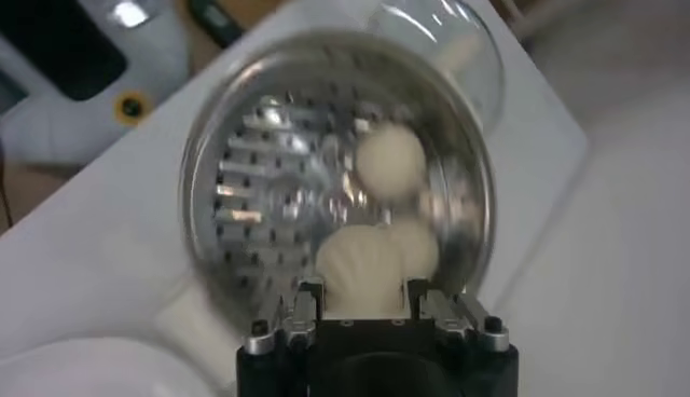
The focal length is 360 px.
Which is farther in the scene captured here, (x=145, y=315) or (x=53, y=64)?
(x=53, y=64)

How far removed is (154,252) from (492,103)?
60.9 centimetres

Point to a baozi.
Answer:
(361,267)

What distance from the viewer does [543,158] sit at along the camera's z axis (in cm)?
70.1

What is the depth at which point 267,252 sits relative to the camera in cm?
34.8

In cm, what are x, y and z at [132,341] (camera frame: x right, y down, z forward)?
(-24.8, 15.7, 40.5)

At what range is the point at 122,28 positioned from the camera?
90.3cm

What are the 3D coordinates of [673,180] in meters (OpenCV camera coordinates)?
(0.550, -0.041, 0.593)

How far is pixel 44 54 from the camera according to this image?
0.787 meters

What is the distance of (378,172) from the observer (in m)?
0.358

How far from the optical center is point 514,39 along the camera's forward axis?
701 millimetres

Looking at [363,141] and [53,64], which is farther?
[53,64]

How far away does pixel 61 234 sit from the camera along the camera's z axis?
0.403 meters

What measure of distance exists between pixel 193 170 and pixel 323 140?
0.441 ft

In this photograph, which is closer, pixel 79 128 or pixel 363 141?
pixel 363 141

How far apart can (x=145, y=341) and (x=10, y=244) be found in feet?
0.585

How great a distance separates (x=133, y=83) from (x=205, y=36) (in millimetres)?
421

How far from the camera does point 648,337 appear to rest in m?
0.446
